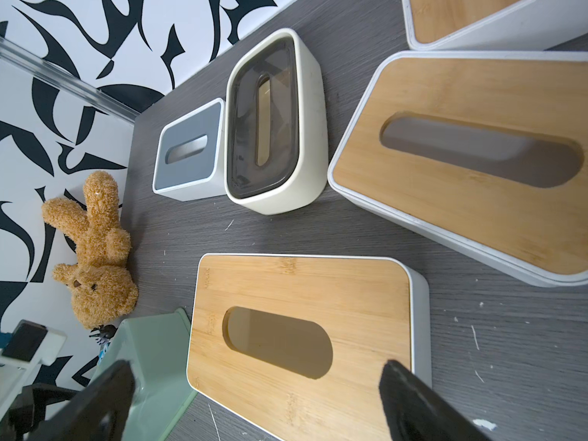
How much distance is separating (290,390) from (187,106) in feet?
1.850

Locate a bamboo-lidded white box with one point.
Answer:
[300, 331]

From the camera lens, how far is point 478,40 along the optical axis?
0.726 ft

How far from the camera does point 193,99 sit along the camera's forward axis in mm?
550

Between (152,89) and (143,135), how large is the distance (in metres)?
0.113

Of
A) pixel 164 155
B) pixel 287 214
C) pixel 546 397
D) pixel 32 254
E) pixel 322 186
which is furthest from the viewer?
pixel 32 254

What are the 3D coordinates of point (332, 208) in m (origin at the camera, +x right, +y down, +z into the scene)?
(0.043, -0.013, 0.313)

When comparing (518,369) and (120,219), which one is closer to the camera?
(518,369)

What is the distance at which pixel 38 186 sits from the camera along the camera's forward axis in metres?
0.544

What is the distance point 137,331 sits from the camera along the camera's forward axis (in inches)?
13.43

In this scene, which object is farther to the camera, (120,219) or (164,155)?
(120,219)

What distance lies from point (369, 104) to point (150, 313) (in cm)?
51.4

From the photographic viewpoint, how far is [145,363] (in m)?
0.315

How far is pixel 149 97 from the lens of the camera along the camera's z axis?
0.669 m

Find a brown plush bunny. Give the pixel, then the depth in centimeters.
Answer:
(93, 251), 51.8 centimeters

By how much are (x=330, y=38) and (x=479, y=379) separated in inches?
15.24

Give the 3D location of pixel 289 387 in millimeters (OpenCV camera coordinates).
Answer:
(-4, 119, 195)

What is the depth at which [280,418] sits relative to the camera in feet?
0.635

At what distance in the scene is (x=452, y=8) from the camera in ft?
0.732
